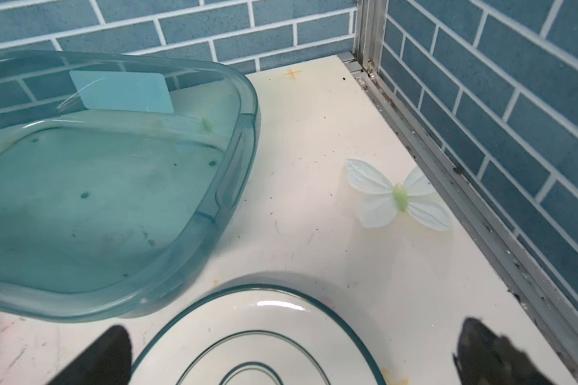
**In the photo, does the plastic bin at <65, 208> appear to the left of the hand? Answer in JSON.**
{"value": true}

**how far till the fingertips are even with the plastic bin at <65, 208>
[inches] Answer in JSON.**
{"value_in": 8.5}

